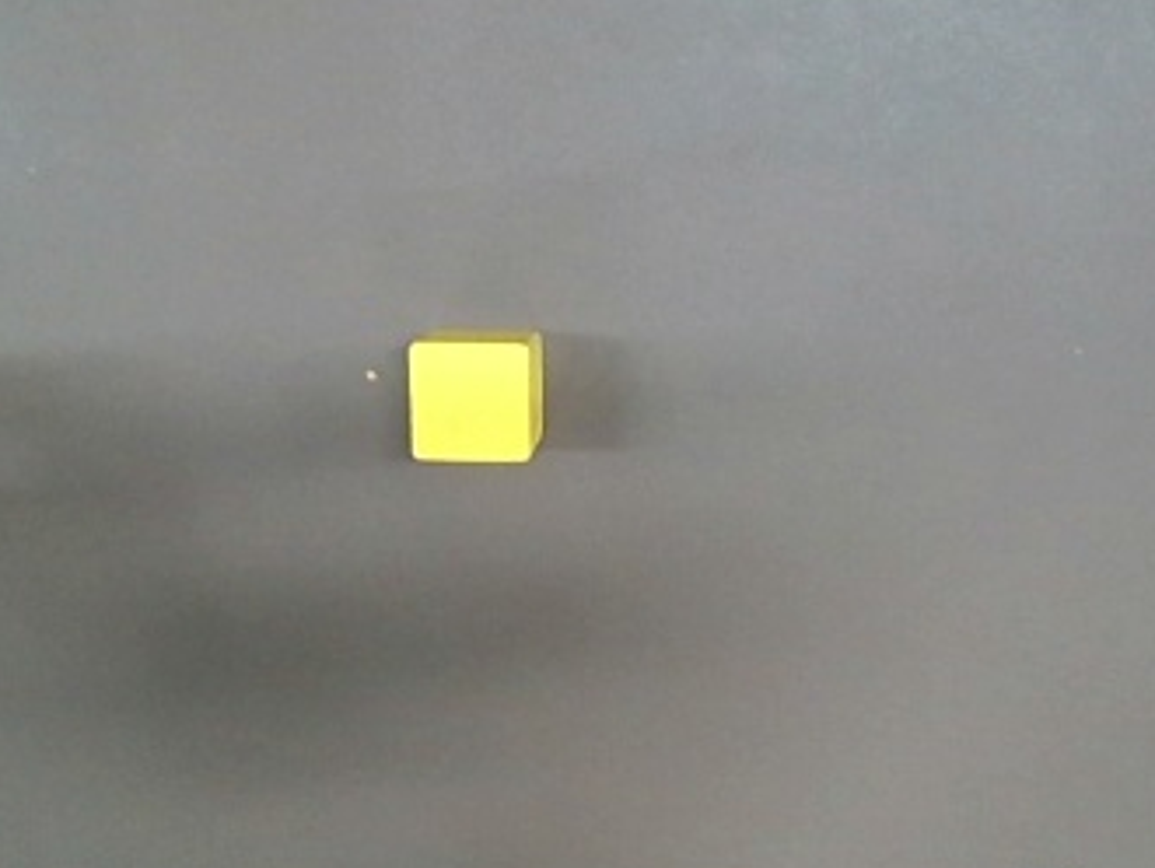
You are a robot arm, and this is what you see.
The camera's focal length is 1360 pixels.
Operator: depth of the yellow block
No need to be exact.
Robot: 548 mm
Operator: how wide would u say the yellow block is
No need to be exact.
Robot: 53 mm
